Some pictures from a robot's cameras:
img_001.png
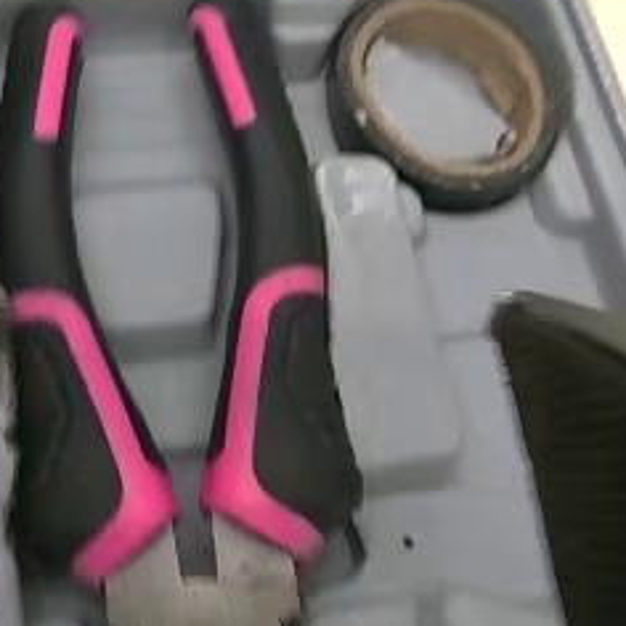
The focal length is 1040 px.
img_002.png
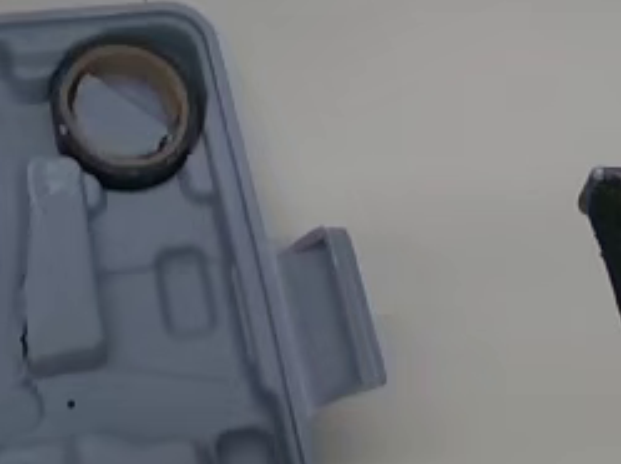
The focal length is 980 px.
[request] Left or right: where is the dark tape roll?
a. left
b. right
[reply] a
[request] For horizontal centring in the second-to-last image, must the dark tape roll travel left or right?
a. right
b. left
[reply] b
